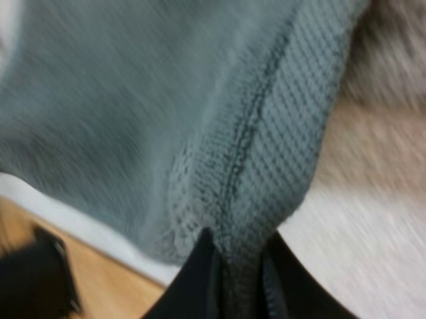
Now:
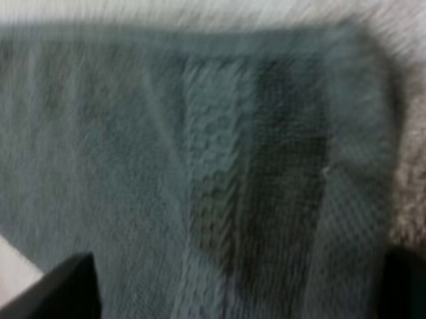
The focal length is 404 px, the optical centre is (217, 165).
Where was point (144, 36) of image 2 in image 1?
out of view
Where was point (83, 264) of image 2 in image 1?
on the gripper
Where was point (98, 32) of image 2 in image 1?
out of view
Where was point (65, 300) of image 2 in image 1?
on the gripper
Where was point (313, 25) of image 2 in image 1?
out of view
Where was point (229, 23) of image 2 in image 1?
out of view
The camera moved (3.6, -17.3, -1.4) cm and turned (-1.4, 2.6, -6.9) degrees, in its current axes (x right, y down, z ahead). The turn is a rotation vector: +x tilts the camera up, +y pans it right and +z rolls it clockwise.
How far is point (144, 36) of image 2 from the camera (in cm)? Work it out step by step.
Match in image 1: out of view, so can't triangulate
Depth ~ 14.5 cm
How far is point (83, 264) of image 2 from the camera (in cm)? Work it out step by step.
Match in image 1: it moves with the camera, so can't triangulate
Depth ~ 9.4 cm
